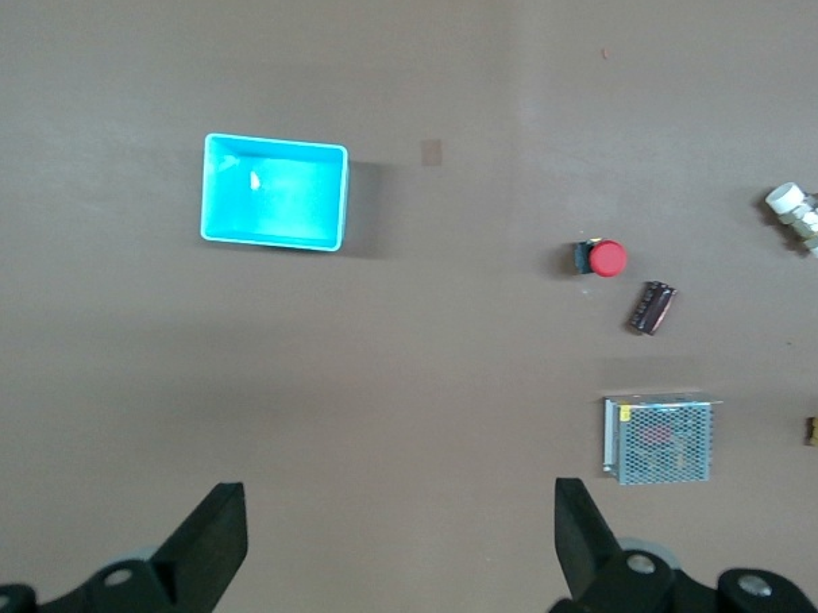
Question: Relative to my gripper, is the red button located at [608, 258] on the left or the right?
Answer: right

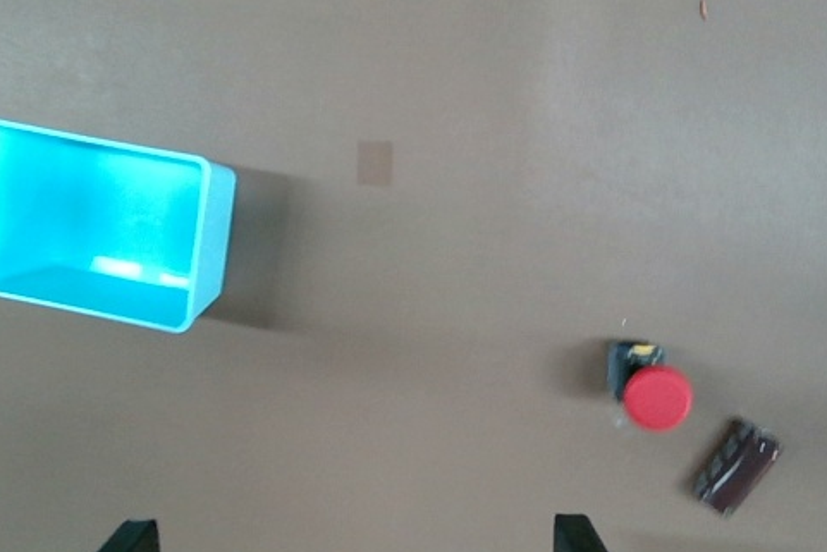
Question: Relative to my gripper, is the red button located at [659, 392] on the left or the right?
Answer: right

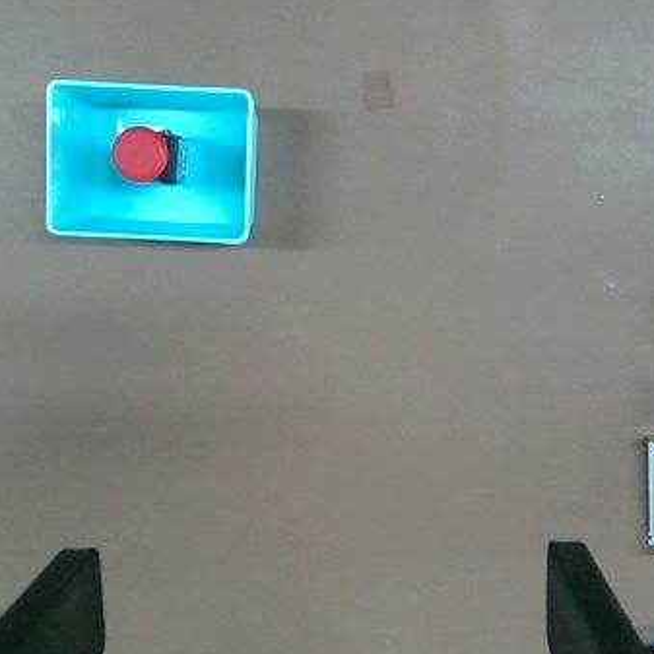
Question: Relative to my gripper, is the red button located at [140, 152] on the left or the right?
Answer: left

